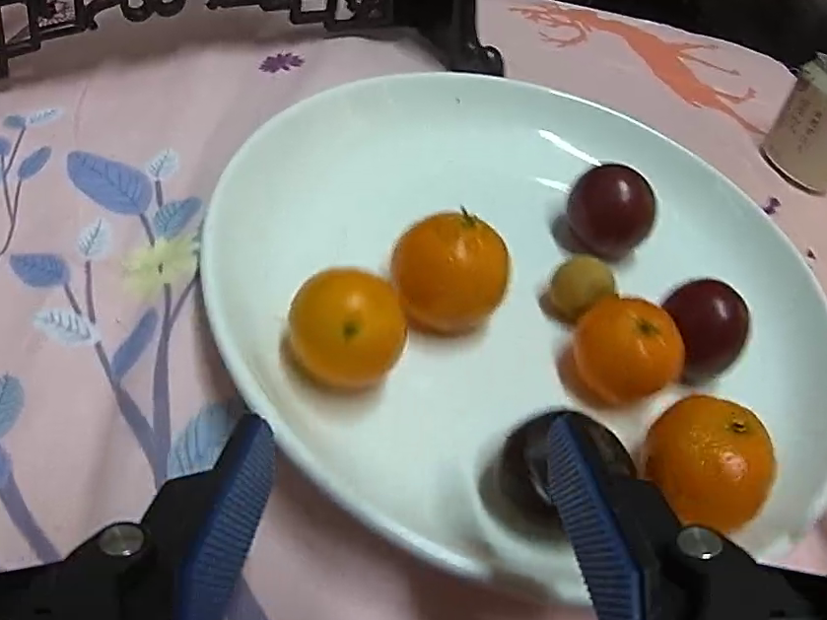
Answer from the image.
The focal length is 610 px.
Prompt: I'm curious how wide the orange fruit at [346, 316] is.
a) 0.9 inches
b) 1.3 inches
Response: b)

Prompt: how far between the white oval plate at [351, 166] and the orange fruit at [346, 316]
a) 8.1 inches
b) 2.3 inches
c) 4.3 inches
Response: c)

